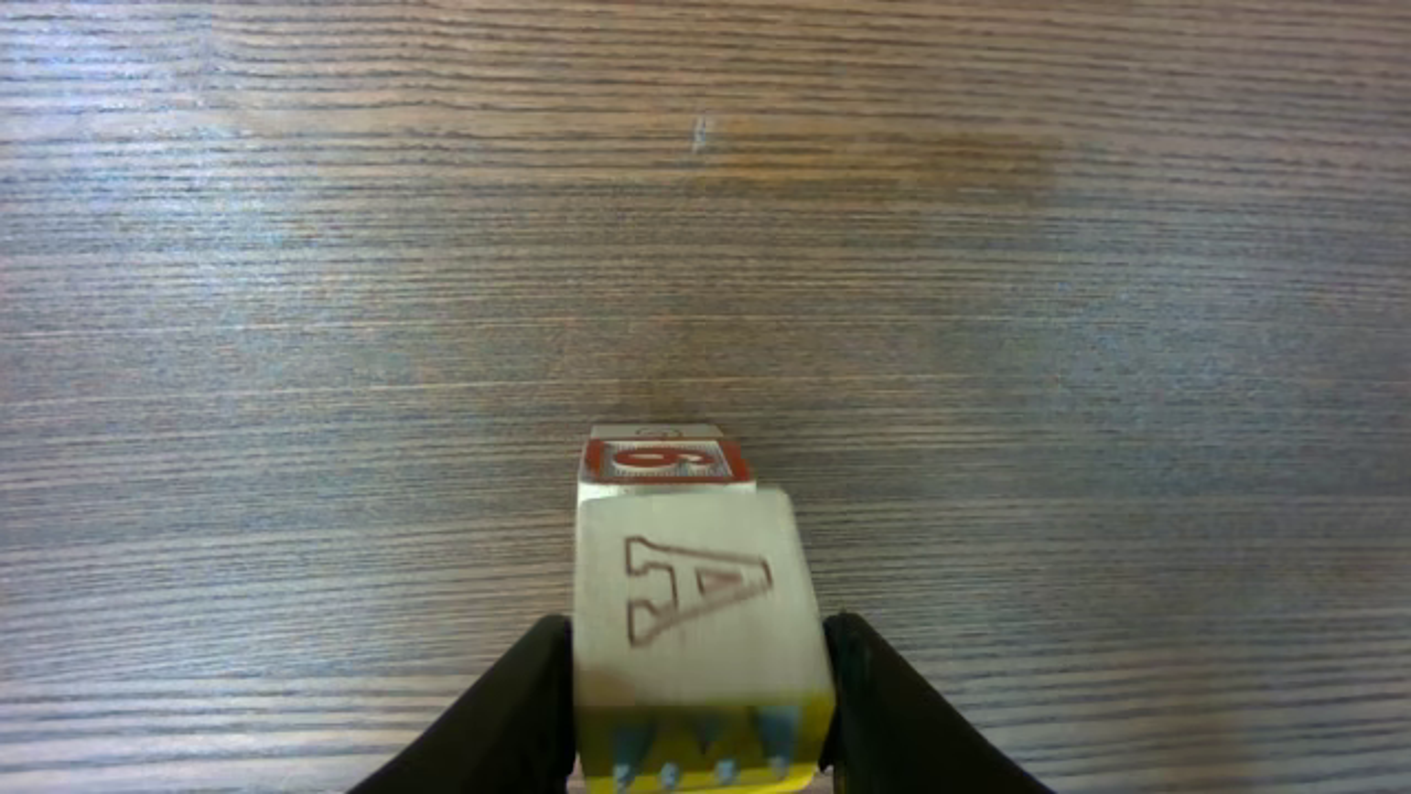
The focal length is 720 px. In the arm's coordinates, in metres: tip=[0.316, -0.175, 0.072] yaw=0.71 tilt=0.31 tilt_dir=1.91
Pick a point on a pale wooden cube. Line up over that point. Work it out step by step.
Pale wooden cube: pixel (702, 676)
Where the gripper would land: (699, 651)
Offset right in the image ≈ -0.001 m
Offset up in the image ≈ 0.005 m, after correcting for the viewing angle (in raw pixels, the point is below the landing spot)
Image right, in the arm's axes = (cos(yaw), sin(yaw)) = (cos(0.71), sin(0.71)) = (0.758, 0.652)
Image up, in the arm's axes = (-sin(yaw), cos(yaw)) = (-0.652, 0.758)
Move = offset right × image right + offset up × image up = -0.001 × (0.758, 0.652) + 0.005 × (-0.652, 0.758) = (-0.004, 0.003) m
New position = tip + move = (0.316, -0.175) + (-0.004, 0.003) = (0.312, -0.172) m
Length of the move = √((-0.004)² + 0.003²) = 0.005 m
Lined up before moving (within 0.02 m)? 0.005 < 0.02, so yes
